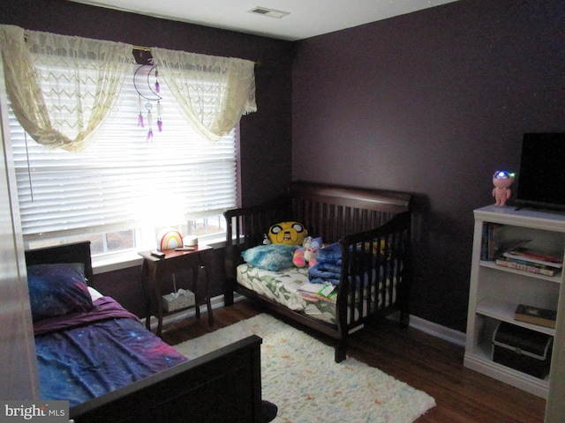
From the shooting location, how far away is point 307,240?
3557 millimetres

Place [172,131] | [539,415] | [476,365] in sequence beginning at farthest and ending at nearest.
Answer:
[172,131], [476,365], [539,415]

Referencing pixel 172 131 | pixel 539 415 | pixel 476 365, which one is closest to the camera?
pixel 539 415

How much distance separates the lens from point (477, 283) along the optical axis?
259cm

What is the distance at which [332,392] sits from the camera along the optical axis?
242 centimetres

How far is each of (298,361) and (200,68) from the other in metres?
2.32

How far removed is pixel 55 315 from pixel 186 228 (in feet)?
4.74

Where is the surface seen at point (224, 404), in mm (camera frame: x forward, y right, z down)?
(1454, -203, 679)

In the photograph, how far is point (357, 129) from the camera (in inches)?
137

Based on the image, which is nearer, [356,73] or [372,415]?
[372,415]

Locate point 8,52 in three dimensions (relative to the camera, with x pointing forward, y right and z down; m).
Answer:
(2.37, -1.57, -0.91)

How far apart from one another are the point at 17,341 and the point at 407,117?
10.5 feet

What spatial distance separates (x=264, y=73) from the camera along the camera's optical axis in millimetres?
3746

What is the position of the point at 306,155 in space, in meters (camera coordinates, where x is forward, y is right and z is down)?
(3.96, 0.23, -0.53)

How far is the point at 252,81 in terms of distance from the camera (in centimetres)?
358

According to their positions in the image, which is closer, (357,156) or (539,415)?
(539,415)

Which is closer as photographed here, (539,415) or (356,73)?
(539,415)

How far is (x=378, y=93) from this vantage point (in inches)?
130

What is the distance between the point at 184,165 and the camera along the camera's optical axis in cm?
336

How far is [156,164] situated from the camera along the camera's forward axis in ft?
10.5

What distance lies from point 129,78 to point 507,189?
8.70 ft

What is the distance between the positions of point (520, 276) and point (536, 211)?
473 millimetres

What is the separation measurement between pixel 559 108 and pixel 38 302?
312 centimetres
